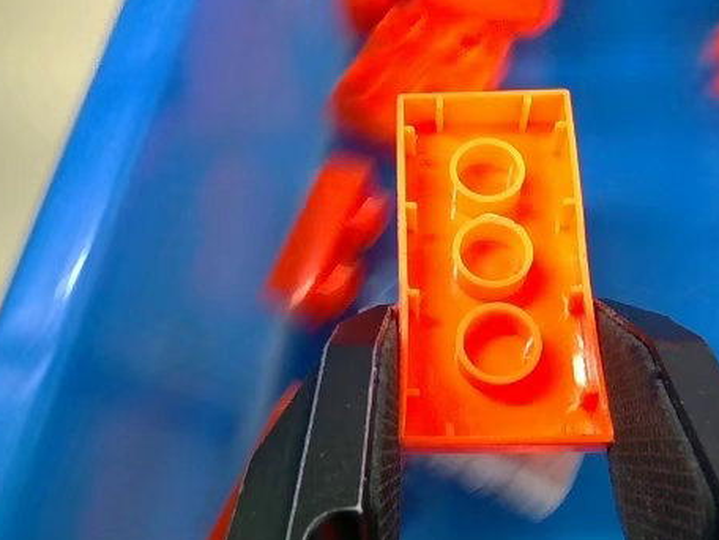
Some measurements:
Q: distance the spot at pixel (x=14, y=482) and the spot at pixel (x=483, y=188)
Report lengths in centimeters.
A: 7.8
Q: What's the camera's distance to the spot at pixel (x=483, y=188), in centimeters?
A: 10.5
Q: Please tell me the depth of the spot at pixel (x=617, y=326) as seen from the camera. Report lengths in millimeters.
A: 80
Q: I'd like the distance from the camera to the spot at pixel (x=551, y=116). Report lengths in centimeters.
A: 10.7
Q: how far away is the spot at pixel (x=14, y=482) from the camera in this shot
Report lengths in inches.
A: 2.8
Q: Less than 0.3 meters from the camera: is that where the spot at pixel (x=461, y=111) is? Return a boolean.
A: True
